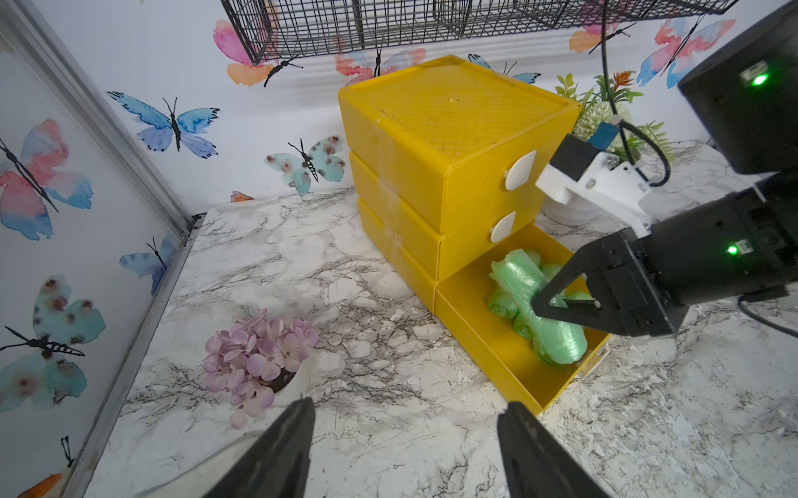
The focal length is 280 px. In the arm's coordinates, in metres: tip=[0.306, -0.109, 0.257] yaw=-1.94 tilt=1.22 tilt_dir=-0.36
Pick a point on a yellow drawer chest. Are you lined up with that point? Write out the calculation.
Yellow drawer chest: at (454, 142)
Spot straight below the gripper: (407, 490)
Gap right in the picture ≈ 0.047 m
Gap up in the picture ≈ 0.212 m
Picture right, in the arm's axes = (cos(yaw), sin(yaw)) = (cos(-1.94), sin(-1.94)) = (-0.361, -0.933)
Picture up, in the arm's axes = (-sin(yaw), cos(yaw)) = (0.933, -0.361)
Move = gap right × picture right + gap up × picture up = 0.047 × (-0.361, -0.933) + 0.212 × (0.933, -0.361) = (0.181, -0.120) m
Goal = tip + move = (0.306, -0.109) + (0.181, -0.120) = (0.487, -0.229) m
Length of the move = √(0.181² + (-0.120)²) = 0.217 m
Lined up (within 0.02 m)? 0.217 ≥ 0.02, so no
